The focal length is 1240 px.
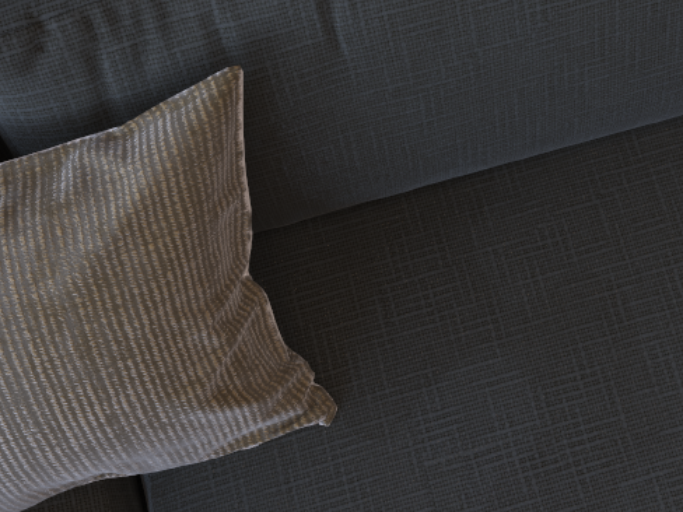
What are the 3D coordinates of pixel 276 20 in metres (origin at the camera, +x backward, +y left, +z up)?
(-1.02, 0.05, 0.19)

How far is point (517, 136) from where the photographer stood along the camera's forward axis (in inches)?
46.3

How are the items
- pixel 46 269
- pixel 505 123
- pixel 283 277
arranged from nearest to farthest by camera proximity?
pixel 46 269 → pixel 505 123 → pixel 283 277

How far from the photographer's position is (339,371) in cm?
123

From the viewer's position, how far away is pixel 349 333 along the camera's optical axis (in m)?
1.24

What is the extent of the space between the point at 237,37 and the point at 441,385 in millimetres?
401

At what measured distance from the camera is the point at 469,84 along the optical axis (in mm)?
1100

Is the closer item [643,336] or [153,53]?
[153,53]

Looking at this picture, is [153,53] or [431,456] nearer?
[153,53]

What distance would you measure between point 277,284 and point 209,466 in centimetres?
19

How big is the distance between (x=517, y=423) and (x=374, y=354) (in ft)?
0.51

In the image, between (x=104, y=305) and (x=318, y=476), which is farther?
(x=318, y=476)

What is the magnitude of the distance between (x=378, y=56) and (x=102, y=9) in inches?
9.1

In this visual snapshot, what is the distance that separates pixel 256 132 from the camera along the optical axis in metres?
1.10

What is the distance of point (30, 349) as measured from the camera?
1.03m

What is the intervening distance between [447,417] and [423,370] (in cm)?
5

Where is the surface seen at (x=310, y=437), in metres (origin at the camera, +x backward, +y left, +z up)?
(-1.21, 0.03, -0.18)

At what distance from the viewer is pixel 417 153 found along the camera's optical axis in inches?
45.8

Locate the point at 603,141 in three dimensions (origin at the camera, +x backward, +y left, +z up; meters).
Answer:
(-1.26, -0.27, 0.12)

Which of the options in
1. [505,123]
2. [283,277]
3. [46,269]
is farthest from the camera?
[283,277]

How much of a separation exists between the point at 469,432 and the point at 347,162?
0.94 ft

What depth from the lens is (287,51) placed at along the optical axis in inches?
41.1

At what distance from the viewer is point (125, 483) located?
1.28 m
